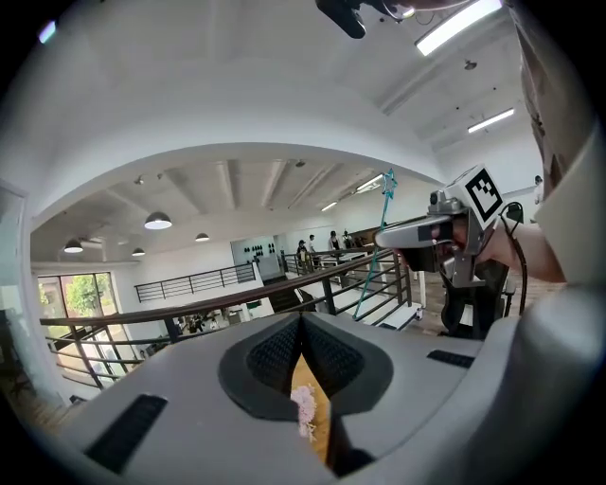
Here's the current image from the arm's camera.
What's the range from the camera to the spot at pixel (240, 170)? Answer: approx. 365.0 cm
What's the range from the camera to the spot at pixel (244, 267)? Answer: approx. 644.2 cm
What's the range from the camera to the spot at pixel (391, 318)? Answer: approx. 143.4 cm
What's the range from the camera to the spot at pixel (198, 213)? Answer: approx. 509.9 cm
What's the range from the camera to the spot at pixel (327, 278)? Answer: approx. 115.2 cm
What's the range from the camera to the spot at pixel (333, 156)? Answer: approx. 137.3 cm
